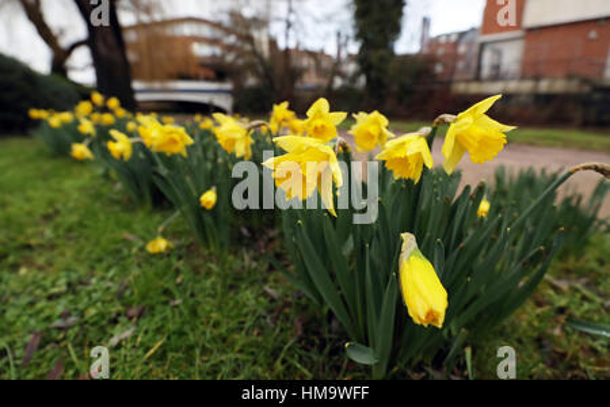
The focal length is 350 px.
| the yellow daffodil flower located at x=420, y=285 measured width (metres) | 0.031 |
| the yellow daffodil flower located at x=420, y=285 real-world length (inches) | 3.1 |
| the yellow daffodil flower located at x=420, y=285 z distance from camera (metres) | 0.281 |
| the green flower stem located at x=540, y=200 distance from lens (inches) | 12.2 |
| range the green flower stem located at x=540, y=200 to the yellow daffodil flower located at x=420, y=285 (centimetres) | 13.7 |
